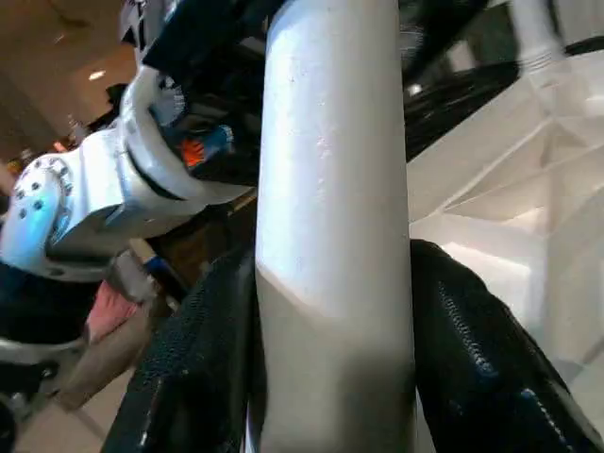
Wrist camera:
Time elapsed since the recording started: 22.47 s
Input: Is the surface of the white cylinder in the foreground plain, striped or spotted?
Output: Plain
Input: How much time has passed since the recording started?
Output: 22.47 seconds
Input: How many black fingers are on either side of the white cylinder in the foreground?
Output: There are two black fingers.
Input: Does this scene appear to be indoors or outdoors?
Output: Indoors, in a room
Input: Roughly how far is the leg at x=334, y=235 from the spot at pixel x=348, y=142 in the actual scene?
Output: roughly 0.9 inches
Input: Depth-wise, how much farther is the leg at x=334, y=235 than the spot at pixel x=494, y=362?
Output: roughly 0.8 inches
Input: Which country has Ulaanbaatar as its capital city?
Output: Mongolia
